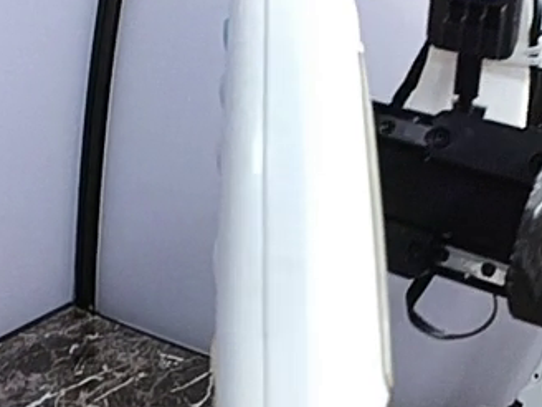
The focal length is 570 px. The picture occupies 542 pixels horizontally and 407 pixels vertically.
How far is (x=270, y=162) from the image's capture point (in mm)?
71

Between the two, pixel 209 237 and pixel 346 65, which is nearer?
pixel 346 65

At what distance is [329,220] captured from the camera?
0.224ft

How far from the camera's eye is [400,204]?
22.7 cm

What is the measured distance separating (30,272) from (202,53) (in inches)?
18.00

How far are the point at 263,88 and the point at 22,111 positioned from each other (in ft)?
2.705

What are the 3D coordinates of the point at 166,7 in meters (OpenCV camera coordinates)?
(-0.174, -0.317, 0.877)

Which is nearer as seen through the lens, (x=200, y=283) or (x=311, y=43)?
(x=311, y=43)

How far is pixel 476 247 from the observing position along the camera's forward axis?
21.7 cm

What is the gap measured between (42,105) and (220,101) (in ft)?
0.935

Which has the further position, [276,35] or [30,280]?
[30,280]

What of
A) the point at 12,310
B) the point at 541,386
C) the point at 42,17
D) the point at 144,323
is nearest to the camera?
the point at 541,386

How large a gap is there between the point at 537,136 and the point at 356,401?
165 mm

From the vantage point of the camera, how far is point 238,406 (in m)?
0.062

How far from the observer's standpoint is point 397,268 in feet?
0.719

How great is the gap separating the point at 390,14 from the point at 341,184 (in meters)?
0.740

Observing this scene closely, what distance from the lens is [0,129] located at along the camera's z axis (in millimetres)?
763

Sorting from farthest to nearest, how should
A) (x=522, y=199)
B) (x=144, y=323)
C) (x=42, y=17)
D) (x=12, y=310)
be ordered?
(x=144, y=323), (x=12, y=310), (x=42, y=17), (x=522, y=199)

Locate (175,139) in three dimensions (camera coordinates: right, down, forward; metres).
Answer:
(-0.156, -0.103, 0.916)

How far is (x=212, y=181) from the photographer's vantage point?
90.3cm

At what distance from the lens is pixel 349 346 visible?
2.51 inches

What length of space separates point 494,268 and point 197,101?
0.736m

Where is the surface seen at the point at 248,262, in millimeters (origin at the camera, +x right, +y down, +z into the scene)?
(-3, 7, 67)
